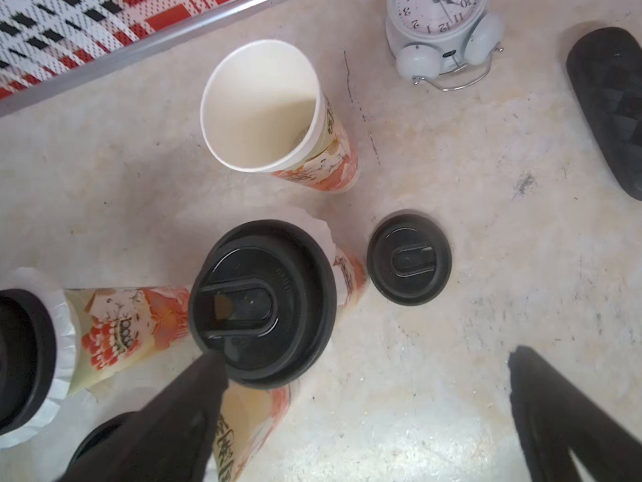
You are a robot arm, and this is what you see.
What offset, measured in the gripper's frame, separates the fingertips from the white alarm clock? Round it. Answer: Right 8 cm, up 9 cm, forward 30 cm
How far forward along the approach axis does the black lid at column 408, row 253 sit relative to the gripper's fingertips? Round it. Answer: Approx. 21 cm
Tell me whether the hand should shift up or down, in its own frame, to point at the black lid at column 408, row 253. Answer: Down
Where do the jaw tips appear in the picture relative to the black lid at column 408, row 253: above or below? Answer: Below
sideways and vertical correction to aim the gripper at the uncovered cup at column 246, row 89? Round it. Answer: Left 9 cm, up 5 cm
